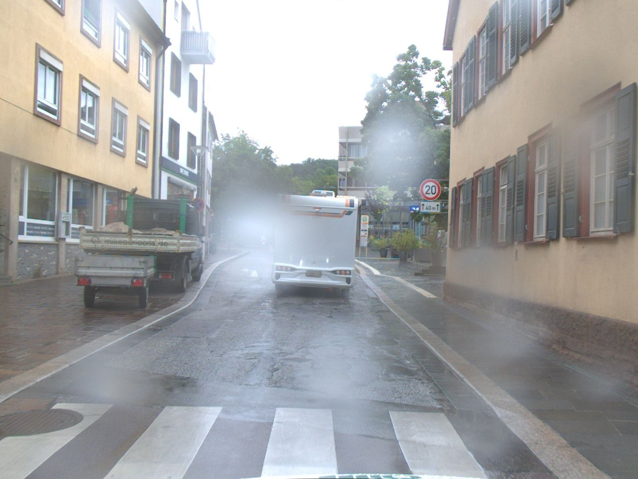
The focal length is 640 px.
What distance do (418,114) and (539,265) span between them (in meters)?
14.6

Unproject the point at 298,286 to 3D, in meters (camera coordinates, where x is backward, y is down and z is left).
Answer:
(-17.00, 1.17, 0.54)

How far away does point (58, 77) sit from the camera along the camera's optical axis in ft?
65.6

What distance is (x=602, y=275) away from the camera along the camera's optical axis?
768 cm

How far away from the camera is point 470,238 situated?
14.8m

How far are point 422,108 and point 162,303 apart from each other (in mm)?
14831

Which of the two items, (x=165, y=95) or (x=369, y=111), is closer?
(x=369, y=111)

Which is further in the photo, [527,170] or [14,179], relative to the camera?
[14,179]

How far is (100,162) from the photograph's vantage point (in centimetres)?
2349

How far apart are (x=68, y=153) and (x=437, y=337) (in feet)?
49.1

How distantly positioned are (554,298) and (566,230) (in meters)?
0.99

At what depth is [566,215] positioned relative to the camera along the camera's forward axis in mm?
8948

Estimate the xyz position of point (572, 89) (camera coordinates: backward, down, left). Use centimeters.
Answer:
(-879, -197, -349)

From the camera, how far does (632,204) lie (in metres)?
6.87

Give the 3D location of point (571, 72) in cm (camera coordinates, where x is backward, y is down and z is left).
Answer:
(-885, -221, -351)

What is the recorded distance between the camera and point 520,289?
1089 cm

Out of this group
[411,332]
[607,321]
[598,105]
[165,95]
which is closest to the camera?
[607,321]

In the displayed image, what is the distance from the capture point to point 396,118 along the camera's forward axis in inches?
982

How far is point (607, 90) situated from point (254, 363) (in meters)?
5.27

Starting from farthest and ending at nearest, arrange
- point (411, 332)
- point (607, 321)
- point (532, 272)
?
point (411, 332) > point (532, 272) > point (607, 321)

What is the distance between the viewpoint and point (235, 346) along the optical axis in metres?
9.09

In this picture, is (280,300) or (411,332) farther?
(280,300)

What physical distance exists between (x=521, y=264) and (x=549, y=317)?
1.76 metres
